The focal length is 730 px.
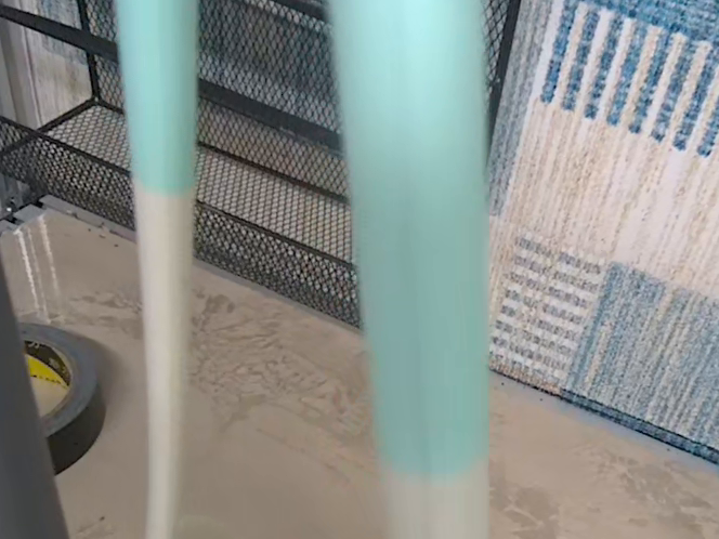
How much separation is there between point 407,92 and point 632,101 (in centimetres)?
45.1

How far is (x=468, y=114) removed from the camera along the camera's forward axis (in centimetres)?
5.0

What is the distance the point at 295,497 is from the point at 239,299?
0.19 metres

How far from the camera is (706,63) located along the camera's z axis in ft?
1.40

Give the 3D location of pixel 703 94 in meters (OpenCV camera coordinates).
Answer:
(0.209, -0.097, 0.436)

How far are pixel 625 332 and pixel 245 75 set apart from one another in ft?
1.09

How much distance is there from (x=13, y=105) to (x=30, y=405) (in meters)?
0.58

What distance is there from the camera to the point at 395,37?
48 millimetres

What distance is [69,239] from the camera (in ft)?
2.09

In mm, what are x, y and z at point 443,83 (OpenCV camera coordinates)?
(6, -11, 48)

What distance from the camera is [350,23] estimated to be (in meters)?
0.05

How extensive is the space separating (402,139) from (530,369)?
545 mm

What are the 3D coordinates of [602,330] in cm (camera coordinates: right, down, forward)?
(18.3, 4.4, 52.8)

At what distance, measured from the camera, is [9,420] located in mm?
134

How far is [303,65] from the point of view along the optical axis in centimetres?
54.7

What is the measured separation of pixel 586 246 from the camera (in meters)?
0.51

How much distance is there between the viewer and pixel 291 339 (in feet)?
1.85
